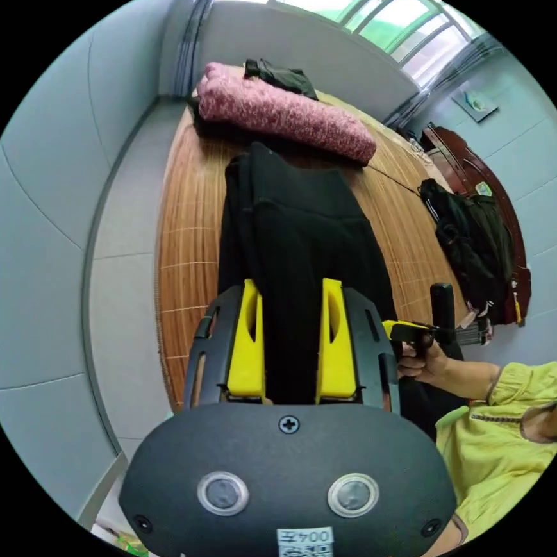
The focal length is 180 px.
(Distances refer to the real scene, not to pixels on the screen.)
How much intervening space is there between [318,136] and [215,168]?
1.107 ft

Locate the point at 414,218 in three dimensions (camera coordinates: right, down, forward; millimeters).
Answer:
(655, -296, 698)

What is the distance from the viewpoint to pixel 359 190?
1.882 ft

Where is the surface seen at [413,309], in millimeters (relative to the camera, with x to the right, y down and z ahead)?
(451, 101, 497)

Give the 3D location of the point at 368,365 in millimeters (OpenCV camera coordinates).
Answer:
(38, 37, 66)

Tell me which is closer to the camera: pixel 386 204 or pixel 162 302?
pixel 162 302

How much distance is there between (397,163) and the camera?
0.891 meters

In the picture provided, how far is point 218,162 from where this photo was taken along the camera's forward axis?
1.230 feet

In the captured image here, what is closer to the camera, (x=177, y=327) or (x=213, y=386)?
(x=213, y=386)

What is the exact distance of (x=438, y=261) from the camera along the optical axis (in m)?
0.689

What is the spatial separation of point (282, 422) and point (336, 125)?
693mm

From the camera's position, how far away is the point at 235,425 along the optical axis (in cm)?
4.4

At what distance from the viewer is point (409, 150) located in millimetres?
1239

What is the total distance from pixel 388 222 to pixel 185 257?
0.661 metres

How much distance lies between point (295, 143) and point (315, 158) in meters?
0.091

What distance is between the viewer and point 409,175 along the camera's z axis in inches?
35.87

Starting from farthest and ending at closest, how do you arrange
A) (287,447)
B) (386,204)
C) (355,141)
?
(386,204)
(355,141)
(287,447)

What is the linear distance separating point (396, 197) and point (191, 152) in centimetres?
83.5

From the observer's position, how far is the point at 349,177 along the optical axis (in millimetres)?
577

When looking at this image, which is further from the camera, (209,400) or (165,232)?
(165,232)

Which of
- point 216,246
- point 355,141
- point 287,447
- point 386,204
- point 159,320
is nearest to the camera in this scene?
point 287,447

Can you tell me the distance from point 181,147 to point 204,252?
319mm

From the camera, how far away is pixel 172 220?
29.9cm
